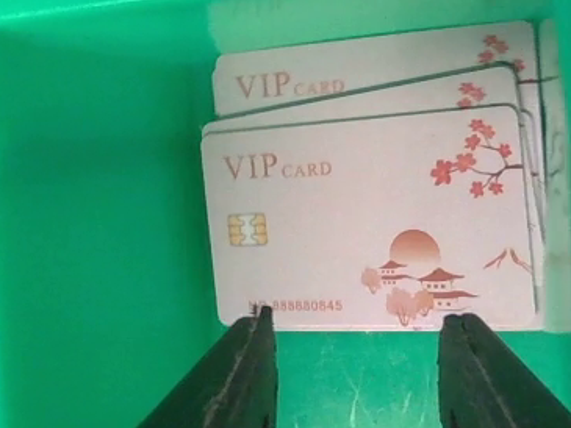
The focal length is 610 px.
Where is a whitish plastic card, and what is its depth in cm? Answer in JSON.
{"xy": [365, 224], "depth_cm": 16.4}
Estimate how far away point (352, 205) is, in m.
0.165
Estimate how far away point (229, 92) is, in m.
0.172
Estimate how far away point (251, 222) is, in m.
0.171
